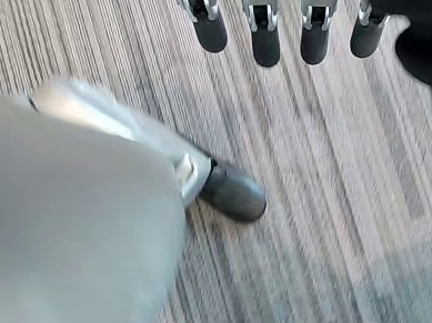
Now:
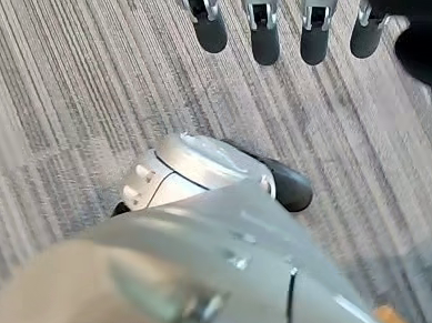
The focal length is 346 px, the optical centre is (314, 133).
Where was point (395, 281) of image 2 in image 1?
[344, 310]
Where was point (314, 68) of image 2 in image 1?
[286, 70]
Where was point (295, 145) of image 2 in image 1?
[254, 150]
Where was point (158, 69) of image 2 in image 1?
[110, 46]
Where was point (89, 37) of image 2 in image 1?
out of view
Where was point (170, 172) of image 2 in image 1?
moved
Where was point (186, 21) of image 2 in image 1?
out of view
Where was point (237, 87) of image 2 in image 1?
[198, 78]
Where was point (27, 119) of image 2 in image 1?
out of view
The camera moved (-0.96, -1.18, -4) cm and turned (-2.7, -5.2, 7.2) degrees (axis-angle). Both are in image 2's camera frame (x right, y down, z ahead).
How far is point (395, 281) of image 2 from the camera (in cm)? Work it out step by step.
Match in image 1: (344, 310)
Lens distortion: small
With the camera's turn undone = (344, 310) rotated by (2.7, 5.2, -7.2) degrees = (396, 285)
Shift in y = 285 − 281 = 4 px, too small to triangulate
Depth by eye ≈ 54.9 cm
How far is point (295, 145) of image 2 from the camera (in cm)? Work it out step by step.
Match in image 1: (254, 150)
Lens distortion: small
With the camera's turn undone = (254, 150) rotated by (2.7, 5.2, -7.2) degrees = (287, 139)
Shift in x = 287 − 295 = -8 px, too small to triangulate
Depth by eye ≈ 56.2 cm
